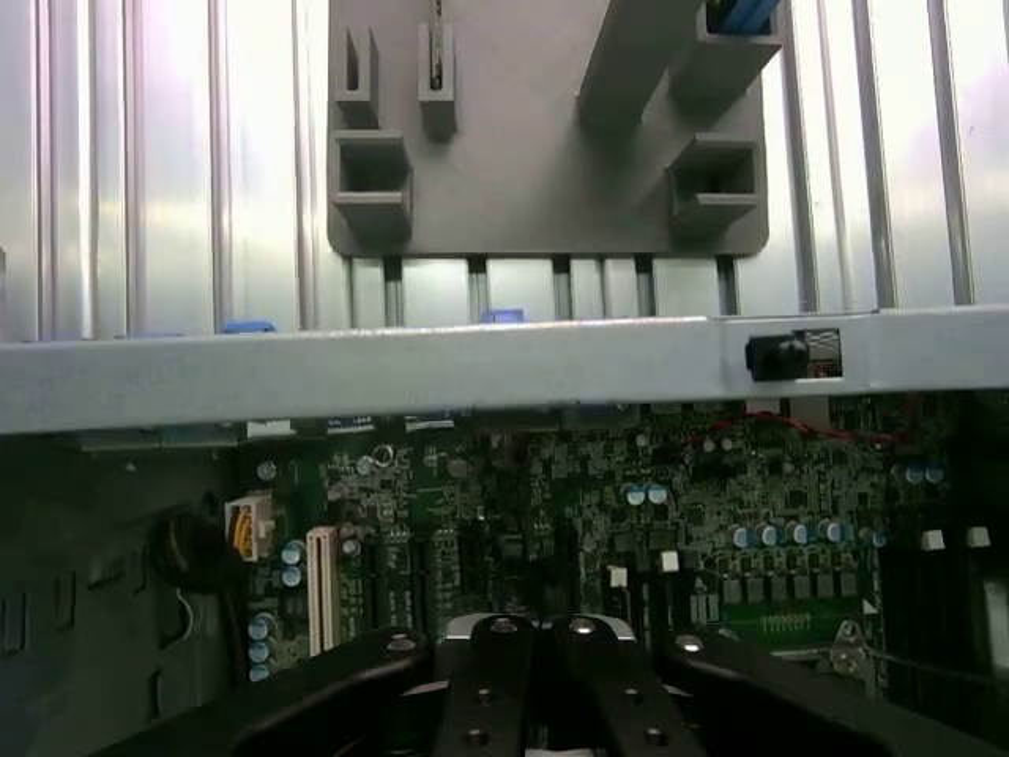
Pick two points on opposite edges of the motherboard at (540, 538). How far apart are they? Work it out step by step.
Actual size: about 28.6 cm
Edges: (240, 550), (919, 523)
Apparent size = sqrt((919 - 240)^2 + (550 - 523)^2) = 680 px
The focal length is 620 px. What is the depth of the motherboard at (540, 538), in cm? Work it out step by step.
Depth = focal length * actual size / apparent size = 620 * 28.6 / 680 = 26.1 cm
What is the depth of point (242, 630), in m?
0.254
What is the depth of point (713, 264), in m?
0.299
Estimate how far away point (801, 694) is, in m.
0.086
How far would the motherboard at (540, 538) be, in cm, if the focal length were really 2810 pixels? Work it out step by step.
Depth = focal length * actual size / apparent size = 2810 * 28.6 / 680 = 118.2 cm
